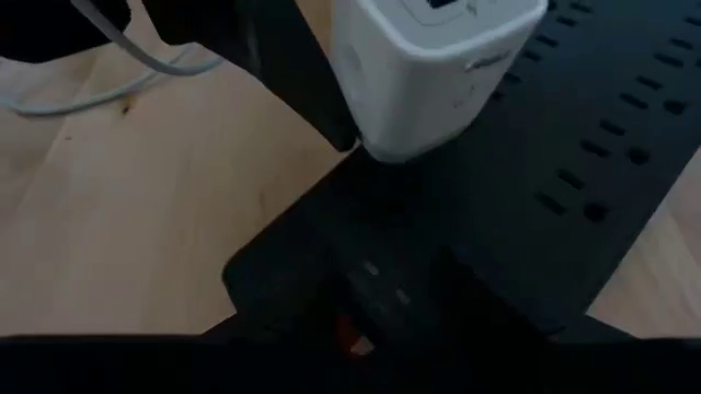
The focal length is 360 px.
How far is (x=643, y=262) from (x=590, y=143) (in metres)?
0.05

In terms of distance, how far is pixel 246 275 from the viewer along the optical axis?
0.12 m

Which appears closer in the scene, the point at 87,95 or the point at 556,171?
the point at 556,171

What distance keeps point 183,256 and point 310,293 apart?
0.10 meters

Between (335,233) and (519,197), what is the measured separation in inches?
2.40

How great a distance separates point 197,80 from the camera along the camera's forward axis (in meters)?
0.20

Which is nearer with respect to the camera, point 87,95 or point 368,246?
point 368,246

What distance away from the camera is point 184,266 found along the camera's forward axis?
0.15 meters

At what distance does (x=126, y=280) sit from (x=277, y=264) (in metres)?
0.08

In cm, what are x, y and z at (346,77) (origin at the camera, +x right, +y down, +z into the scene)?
(-0.2, -3.0, 8.7)

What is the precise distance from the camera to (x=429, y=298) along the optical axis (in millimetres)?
102

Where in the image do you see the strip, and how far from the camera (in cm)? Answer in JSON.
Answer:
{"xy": [548, 153], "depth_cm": 12.3}

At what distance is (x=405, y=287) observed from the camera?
10.4 cm

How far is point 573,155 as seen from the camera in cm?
12.1

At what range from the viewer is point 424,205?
11.7 centimetres

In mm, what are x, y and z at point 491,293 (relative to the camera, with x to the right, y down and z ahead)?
(28, 19, 72)

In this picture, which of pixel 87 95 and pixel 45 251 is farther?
pixel 87 95

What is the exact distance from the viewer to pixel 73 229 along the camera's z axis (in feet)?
0.53
